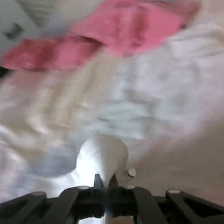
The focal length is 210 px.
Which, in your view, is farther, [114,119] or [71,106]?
[71,106]

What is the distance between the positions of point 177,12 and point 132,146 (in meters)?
0.306

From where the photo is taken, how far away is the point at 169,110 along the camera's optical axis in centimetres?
30.2

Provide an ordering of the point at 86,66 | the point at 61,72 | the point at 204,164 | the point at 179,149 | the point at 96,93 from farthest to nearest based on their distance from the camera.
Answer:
the point at 61,72
the point at 86,66
the point at 96,93
the point at 179,149
the point at 204,164

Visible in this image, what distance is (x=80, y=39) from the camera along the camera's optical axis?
2.066 feet

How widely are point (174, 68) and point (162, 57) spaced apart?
0.052m

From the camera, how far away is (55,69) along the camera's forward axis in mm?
703

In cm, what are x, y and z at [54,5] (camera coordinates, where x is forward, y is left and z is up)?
(100.7, 31.1, 59.6)

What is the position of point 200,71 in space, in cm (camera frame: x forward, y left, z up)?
(29.8, -13.8, 6.6)

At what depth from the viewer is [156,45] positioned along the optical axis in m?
0.420

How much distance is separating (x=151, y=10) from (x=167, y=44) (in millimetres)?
105

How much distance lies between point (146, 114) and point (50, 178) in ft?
0.660

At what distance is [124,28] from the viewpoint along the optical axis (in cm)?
46.8

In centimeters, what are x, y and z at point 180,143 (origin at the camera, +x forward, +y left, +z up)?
(25.2, -8.7, -3.9)

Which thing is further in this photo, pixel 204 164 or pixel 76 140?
pixel 76 140

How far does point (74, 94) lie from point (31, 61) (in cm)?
36.1

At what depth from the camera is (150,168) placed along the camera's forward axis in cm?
25.9

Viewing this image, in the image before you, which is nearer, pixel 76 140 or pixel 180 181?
pixel 180 181

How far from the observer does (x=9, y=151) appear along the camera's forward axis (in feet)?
1.634

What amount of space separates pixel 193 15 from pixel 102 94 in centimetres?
27.4

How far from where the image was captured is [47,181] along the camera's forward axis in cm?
34.3

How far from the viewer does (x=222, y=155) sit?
0.652ft

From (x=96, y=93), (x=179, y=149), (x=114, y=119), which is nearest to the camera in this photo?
(x=179, y=149)
